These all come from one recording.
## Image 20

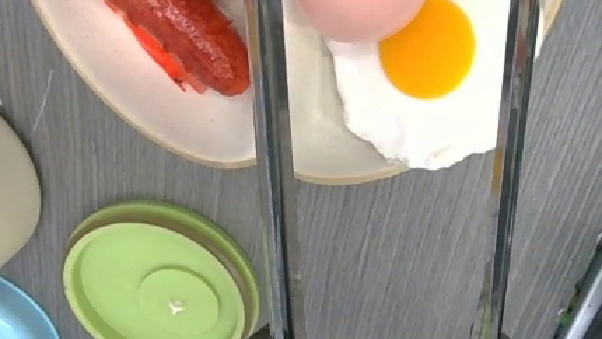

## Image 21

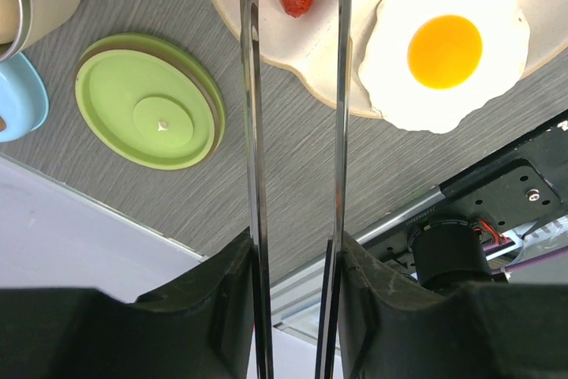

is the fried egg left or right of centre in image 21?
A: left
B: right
B
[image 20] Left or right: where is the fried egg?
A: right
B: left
A
